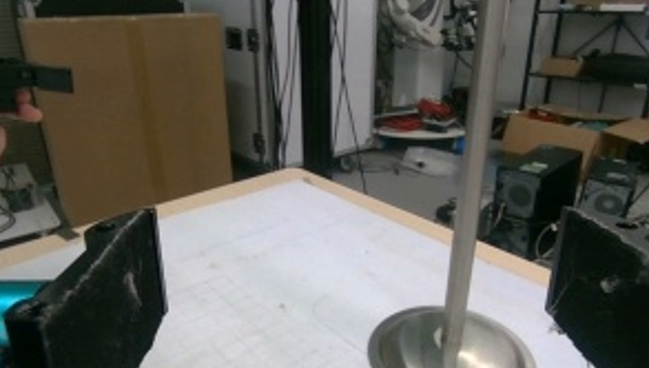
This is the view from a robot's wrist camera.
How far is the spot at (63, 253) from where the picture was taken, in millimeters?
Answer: I'd estimate 631 mm.
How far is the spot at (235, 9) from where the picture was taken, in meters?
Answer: It's 2.296 m away.
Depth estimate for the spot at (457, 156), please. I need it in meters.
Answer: It's about 2.973 m away.
